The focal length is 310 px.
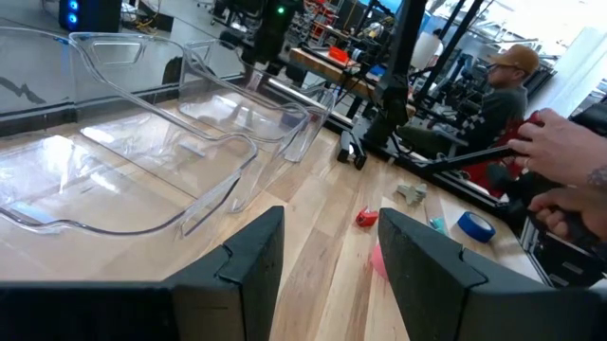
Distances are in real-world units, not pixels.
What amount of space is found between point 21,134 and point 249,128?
323 mm

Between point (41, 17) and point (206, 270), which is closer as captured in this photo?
point (206, 270)

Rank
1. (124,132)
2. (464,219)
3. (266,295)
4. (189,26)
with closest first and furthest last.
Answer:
(266,295)
(124,132)
(464,219)
(189,26)

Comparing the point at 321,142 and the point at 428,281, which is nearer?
the point at 428,281

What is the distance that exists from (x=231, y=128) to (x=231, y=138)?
0.131ft

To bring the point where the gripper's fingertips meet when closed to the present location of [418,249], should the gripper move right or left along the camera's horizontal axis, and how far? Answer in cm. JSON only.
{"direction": "right", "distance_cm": 1.8}

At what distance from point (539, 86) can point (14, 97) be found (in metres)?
4.63

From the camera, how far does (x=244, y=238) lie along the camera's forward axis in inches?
3.14

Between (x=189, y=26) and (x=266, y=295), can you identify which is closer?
(x=266, y=295)

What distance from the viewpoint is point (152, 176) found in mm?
353

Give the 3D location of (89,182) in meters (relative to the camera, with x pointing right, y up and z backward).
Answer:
(-0.218, -0.009, -0.308)

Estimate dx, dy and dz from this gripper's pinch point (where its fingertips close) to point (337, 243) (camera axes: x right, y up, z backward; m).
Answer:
(0.030, -0.071, -0.280)

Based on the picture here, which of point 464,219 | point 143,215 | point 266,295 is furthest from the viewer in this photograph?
point 464,219

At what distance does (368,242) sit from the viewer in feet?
1.38

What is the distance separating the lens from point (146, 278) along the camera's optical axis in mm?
248

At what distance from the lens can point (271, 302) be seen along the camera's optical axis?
0.09 meters

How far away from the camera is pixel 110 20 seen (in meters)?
3.09

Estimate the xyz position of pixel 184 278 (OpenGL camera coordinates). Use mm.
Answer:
(-24, -21, -61)

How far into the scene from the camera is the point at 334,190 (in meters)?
0.51

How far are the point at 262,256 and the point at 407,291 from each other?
0.138ft

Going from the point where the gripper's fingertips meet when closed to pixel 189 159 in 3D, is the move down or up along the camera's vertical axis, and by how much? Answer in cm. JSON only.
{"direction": "up", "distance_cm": 3.7}

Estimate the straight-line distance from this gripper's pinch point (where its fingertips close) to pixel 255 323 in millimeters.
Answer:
48

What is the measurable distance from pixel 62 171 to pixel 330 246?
30.0 cm

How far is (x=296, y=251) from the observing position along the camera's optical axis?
349 mm

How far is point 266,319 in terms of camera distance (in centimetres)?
8.1

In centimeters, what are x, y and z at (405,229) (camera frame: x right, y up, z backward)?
(2.8, -1.6, -8.6)

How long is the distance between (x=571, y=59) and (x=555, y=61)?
0.533ft
